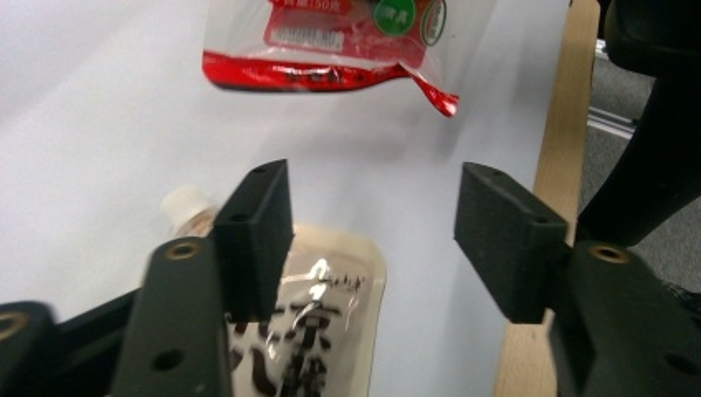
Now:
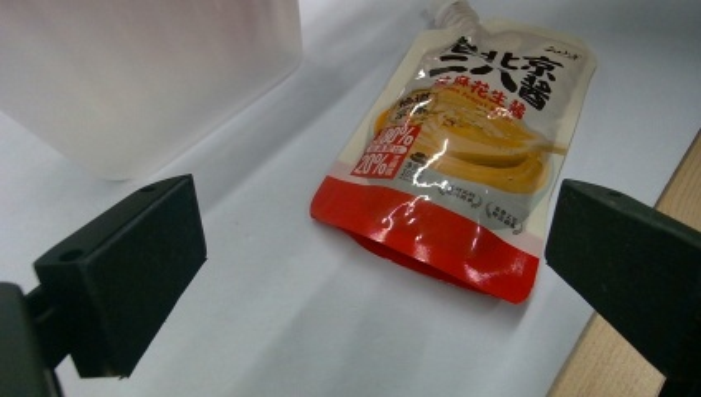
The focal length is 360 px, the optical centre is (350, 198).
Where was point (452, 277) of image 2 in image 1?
out of view
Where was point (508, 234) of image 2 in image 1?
out of view
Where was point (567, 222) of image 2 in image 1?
on the gripper
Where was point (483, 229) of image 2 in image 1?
out of view
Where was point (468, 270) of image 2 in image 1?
out of view
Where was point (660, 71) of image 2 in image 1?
[454, 266]
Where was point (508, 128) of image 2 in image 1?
out of view
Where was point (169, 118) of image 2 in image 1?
out of view
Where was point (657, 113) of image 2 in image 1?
[456, 338]
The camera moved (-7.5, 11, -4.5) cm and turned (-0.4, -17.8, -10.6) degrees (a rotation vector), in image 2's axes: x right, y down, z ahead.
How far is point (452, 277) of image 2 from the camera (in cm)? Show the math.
Match in image 1: out of view, so can't triangulate
Depth ≈ 13.0 cm
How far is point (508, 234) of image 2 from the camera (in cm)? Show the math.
Match in image 1: out of view, so can't triangulate
Depth ≈ 13.3 cm
